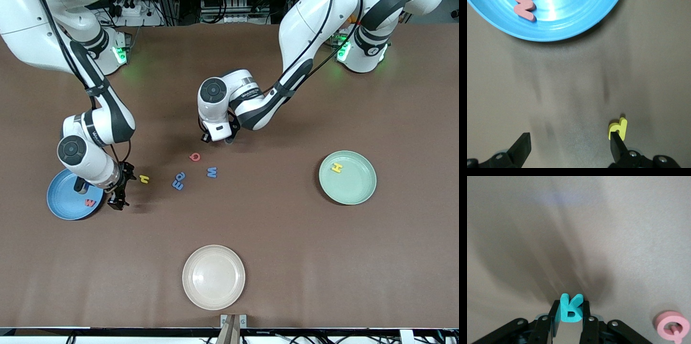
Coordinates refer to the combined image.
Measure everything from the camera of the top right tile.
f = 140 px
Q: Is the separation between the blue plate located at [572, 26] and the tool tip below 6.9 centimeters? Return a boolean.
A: false
